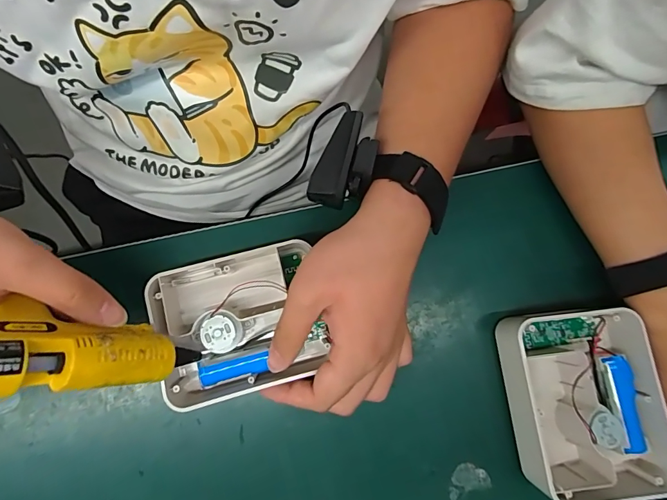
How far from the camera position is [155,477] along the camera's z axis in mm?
313

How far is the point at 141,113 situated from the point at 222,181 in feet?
0.304

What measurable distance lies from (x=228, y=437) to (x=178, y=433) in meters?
0.039

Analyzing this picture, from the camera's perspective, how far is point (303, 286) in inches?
10.35

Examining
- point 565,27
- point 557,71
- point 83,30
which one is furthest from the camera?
point 557,71

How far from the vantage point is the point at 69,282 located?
229 mm

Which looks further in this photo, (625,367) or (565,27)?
(625,367)

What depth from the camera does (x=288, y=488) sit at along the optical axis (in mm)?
321

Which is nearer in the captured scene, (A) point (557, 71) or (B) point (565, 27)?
(B) point (565, 27)

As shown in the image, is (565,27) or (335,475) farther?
(335,475)

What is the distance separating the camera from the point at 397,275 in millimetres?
273

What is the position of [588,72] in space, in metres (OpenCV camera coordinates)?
(0.189, -0.134, 0.293)

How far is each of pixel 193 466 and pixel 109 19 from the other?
320 millimetres

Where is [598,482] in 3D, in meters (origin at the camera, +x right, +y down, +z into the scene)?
(0.185, 0.161, 0.302)

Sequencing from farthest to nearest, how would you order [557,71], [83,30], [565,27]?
1. [557,71]
2. [565,27]
3. [83,30]

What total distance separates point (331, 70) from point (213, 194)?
16.9cm

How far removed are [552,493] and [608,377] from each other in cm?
9.6

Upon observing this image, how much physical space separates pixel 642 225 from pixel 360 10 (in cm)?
26.1

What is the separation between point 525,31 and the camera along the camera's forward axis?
297 mm

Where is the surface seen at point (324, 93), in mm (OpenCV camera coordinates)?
(-9, -138, 333)

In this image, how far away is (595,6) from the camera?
249 mm

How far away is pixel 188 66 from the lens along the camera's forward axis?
12.09 inches

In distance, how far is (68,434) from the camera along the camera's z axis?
311 mm
